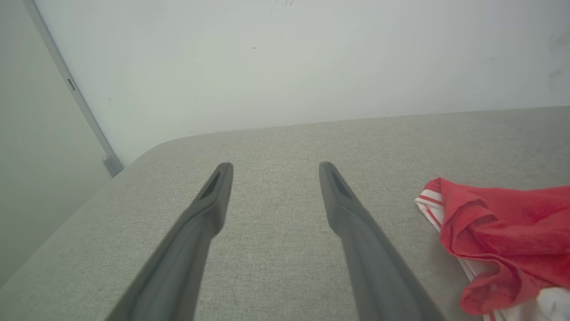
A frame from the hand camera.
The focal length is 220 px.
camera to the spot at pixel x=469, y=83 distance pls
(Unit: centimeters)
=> 61.0 cm or so.
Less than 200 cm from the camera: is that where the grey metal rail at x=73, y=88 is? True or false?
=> True
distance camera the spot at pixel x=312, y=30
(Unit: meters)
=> Roughly 0.573 m from the viewpoint.
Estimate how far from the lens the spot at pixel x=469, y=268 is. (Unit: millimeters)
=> The depth is 183 mm.
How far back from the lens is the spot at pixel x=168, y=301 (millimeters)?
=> It's about 58 mm away.
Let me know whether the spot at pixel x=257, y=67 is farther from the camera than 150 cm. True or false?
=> False
